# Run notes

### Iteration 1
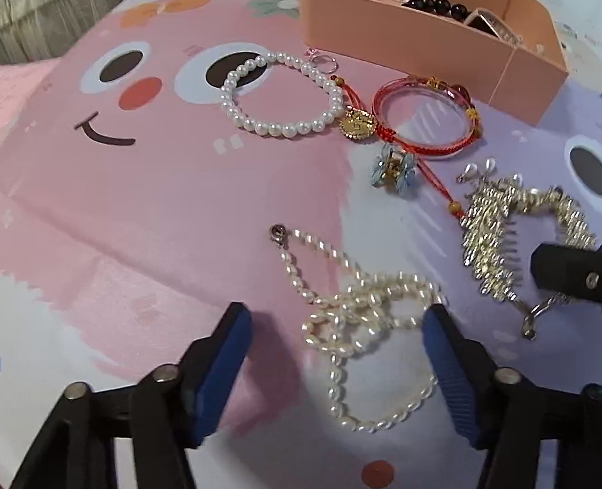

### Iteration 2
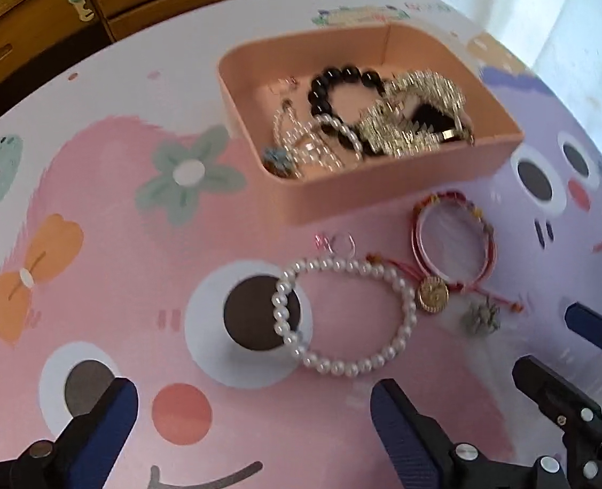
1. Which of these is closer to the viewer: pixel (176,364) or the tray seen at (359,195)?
Pixel (176,364) is nearer the lens.
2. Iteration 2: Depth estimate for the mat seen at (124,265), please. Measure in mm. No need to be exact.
Looks like 178 mm.
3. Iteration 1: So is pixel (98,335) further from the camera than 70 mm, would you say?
yep
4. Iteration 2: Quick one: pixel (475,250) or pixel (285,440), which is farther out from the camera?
I think pixel (475,250).
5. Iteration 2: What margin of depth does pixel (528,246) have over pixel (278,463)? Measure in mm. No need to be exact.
Something like 58 mm.
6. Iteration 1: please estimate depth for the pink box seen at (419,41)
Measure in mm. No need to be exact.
The pink box seen at (419,41) sits about 158 mm away.
